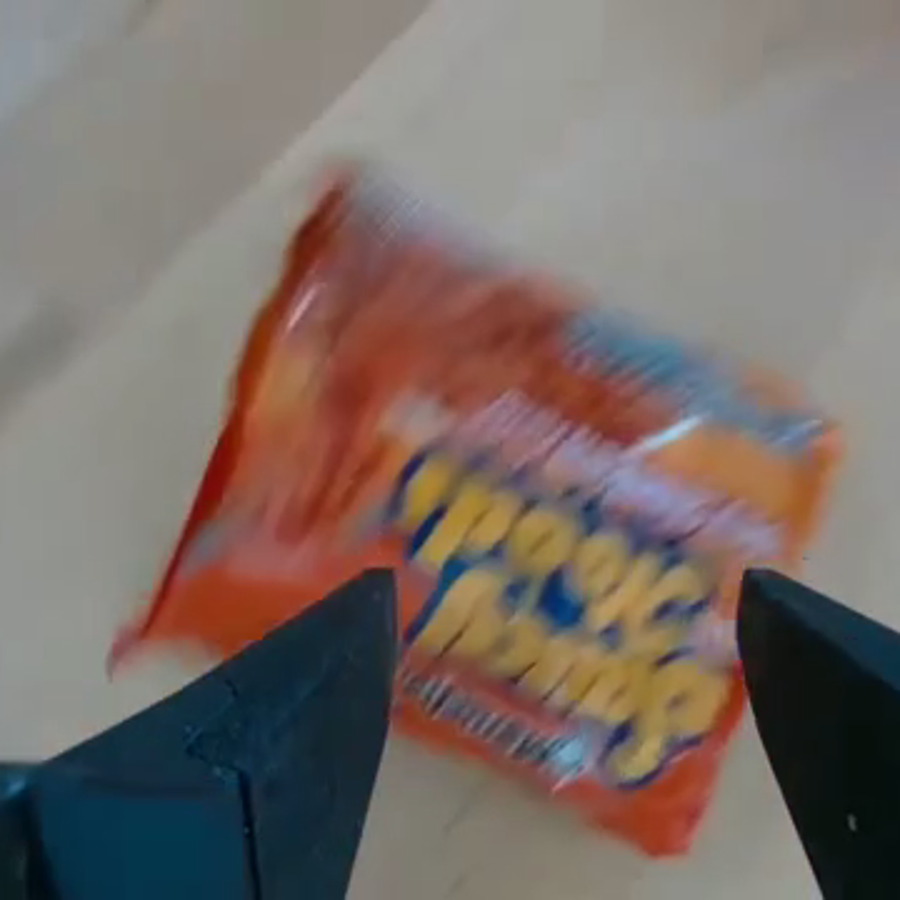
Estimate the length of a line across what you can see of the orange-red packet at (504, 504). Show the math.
Physical span ≈ 10.7 cm
Edges: (407, 731), (590, 306)
Span in pixels = √((590 - 407)² + (731 - 306)²) = 463 px
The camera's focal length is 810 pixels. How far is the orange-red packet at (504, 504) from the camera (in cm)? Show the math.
Depth = focal length × physical span / span in pixels = 810 × 10.7 / 463 = 18.7 cm
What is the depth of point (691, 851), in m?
0.205
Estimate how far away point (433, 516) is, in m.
0.178
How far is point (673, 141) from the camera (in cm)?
21.7
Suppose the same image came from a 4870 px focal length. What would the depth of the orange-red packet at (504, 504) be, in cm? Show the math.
Depth = focal length × physical span / span in pixels = 4870 × 10.7 / 463 = 112.5 cm
